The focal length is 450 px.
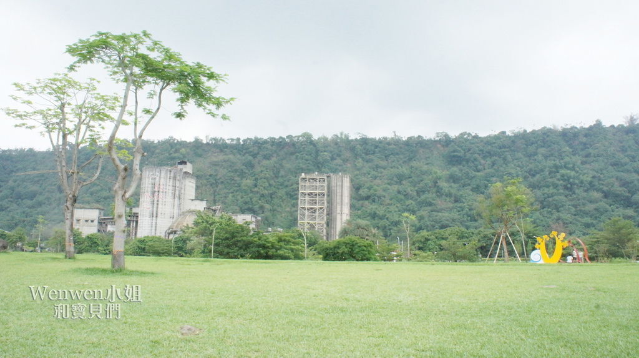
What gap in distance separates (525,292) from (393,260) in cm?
2169

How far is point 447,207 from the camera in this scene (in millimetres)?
72125

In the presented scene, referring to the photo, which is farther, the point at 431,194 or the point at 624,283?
the point at 431,194

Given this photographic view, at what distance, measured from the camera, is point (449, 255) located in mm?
29078

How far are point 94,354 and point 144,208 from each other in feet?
177

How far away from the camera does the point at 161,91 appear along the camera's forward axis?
1311cm

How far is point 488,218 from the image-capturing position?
99.6ft

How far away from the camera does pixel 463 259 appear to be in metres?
28.5

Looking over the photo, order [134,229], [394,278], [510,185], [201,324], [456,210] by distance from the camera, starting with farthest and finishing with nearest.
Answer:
1. [456,210]
2. [134,229]
3. [510,185]
4. [394,278]
5. [201,324]

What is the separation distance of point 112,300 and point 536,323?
5616 mm

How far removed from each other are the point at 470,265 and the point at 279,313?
16.2 metres

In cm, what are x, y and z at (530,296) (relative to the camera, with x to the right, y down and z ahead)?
(353, 196, 758)

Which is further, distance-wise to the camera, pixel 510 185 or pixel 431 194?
pixel 431 194

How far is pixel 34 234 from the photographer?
57469mm

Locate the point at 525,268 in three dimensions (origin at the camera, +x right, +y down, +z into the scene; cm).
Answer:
(779, 338, 1716)

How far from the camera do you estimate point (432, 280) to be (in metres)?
10.8

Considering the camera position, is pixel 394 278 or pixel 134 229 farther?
pixel 134 229

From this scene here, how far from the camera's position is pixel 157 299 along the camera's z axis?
6727mm

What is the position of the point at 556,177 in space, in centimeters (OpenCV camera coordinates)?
(3606, -19, 6875)

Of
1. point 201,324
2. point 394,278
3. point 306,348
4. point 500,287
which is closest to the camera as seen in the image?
point 306,348

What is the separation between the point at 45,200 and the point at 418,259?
233 ft

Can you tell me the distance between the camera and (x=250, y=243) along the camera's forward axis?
26.0 metres

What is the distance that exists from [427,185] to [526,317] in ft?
243
